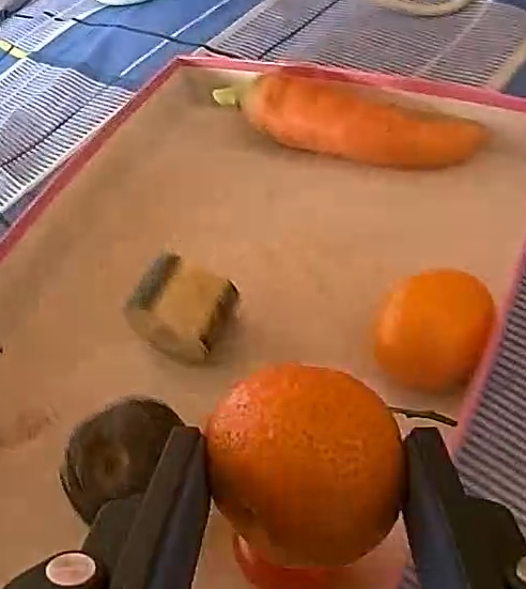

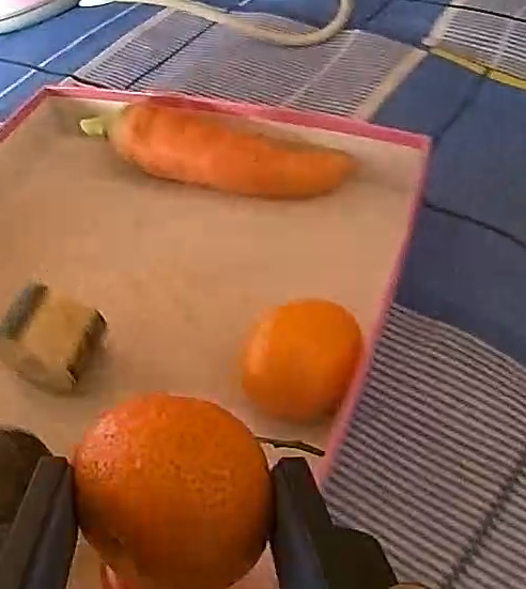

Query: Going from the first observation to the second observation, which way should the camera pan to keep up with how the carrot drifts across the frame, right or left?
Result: left
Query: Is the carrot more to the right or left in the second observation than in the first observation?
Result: left
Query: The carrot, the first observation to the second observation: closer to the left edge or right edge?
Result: left edge
